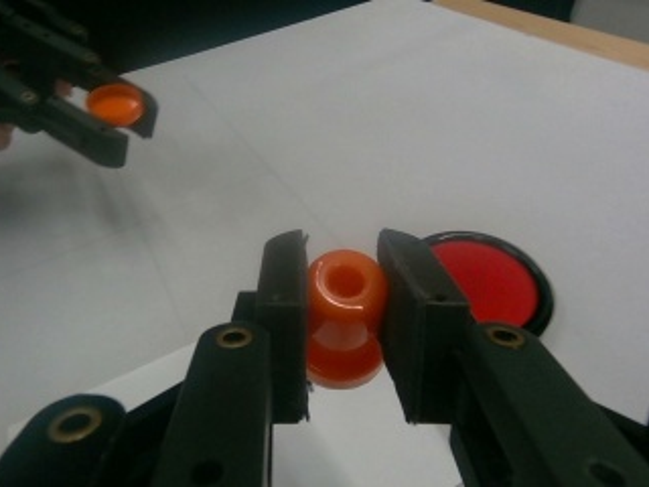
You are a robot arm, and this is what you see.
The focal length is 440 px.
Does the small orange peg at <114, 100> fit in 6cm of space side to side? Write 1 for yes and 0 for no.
1
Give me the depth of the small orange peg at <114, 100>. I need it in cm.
21.9cm.
